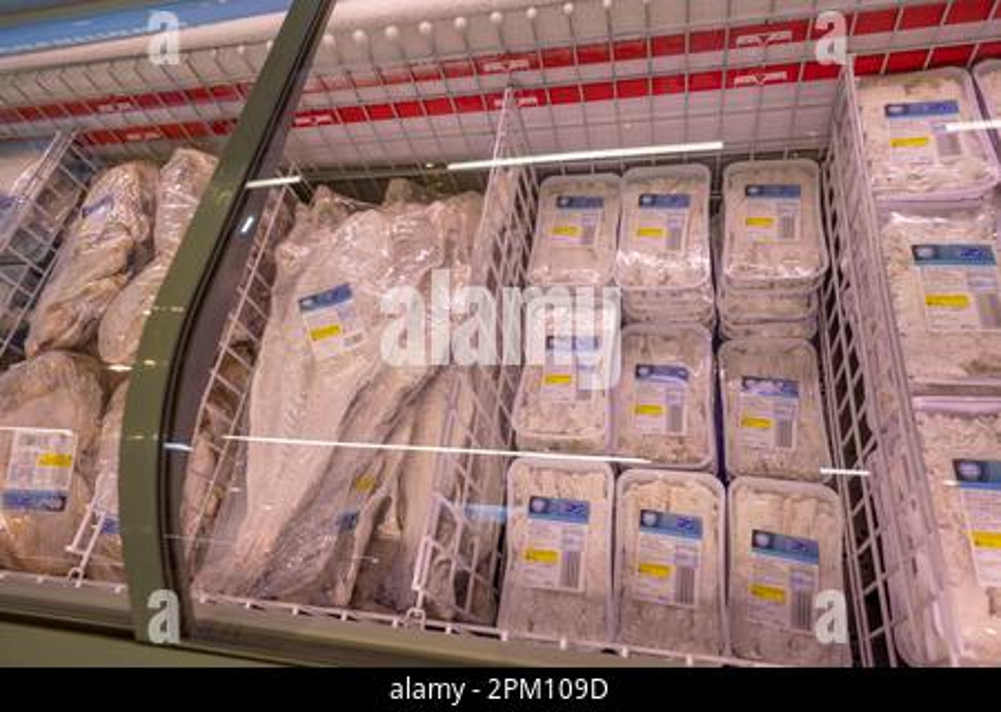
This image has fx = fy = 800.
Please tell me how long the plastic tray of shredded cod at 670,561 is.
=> 0.189 m
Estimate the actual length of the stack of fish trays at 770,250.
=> 0.203 m
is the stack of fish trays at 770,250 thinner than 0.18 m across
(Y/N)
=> Y
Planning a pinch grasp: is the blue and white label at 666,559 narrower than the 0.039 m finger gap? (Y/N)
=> N
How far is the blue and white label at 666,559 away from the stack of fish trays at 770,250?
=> 0.371 m
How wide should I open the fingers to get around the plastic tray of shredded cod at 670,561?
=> 0.112 m
